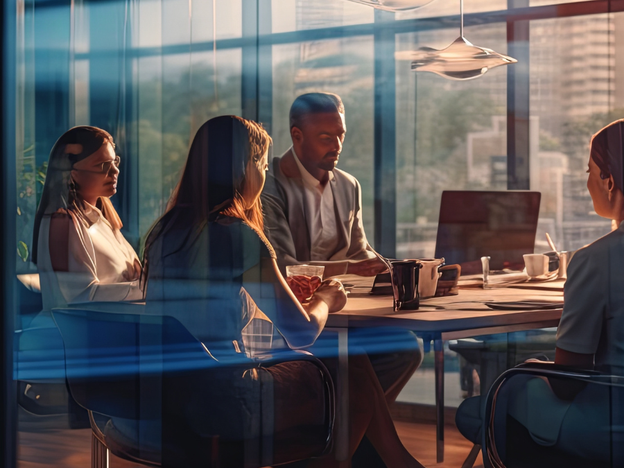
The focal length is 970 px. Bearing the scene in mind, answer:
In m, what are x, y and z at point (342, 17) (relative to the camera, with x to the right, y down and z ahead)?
(0.08, -0.58, 2.62)

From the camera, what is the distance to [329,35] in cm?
263

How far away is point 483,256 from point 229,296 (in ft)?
2.43

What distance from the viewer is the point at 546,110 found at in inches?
89.8

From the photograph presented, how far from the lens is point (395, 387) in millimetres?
2616

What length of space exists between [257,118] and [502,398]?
1123 millimetres

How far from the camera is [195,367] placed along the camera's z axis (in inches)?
95.6

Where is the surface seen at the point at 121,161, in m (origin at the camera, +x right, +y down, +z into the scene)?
(-0.57, -0.22, 3.00)

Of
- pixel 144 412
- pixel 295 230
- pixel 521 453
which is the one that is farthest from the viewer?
pixel 295 230

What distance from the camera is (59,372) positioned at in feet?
10.5

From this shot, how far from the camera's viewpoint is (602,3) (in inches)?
86.0

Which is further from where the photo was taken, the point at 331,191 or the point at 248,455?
the point at 331,191

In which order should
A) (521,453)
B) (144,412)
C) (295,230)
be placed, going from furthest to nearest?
(295,230) → (144,412) → (521,453)

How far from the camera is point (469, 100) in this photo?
2418mm

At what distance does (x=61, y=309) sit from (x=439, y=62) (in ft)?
4.20

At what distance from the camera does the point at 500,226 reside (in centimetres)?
243

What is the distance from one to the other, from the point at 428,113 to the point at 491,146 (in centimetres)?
23

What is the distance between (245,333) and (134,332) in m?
0.31

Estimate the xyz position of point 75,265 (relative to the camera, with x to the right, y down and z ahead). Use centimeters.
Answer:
(-68, 9, 289)

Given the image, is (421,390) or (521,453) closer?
(521,453)

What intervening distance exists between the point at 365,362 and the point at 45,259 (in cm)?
114

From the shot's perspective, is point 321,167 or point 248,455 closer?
point 248,455

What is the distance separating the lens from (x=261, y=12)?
2.72m
